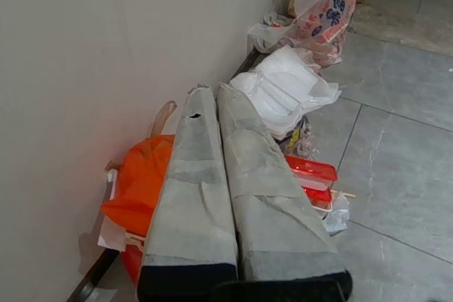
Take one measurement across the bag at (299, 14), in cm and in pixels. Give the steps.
Physical span ≈ 24.8 cm
Edge pixels: (272, 5), (345, 30)
Span in pixels = √((345 - 272)² + (30 - 5)²) = 77 px
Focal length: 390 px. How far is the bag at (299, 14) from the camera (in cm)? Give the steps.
Depth = focal length × physical span / span in pixels = 390 × 24.8 / 77 = 125.6 cm
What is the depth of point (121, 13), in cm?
60.0
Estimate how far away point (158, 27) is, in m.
0.710
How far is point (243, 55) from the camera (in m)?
1.213
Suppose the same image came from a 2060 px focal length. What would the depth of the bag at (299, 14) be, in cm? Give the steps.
Depth = focal length × physical span / span in pixels = 2060 × 24.8 / 77 = 663.5 cm
